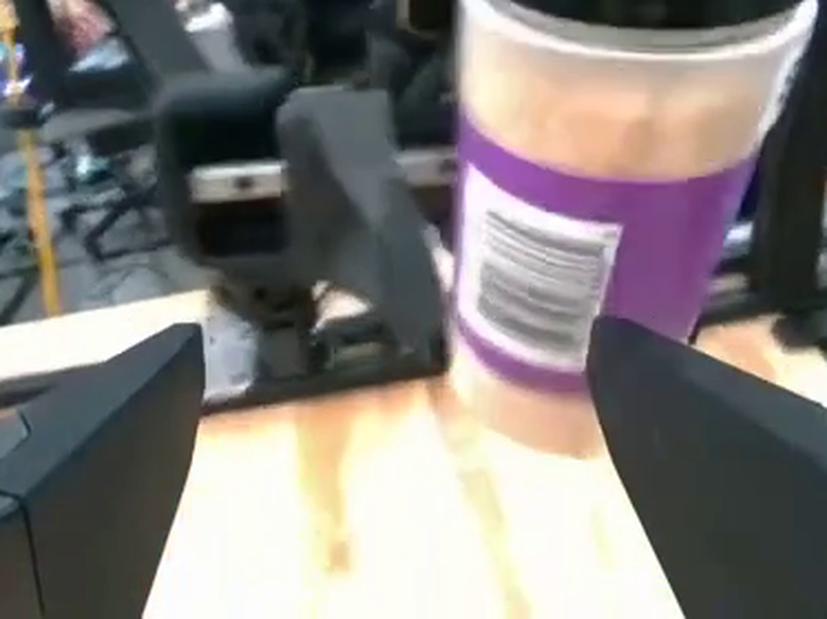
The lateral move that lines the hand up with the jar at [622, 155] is 0.03 m right.
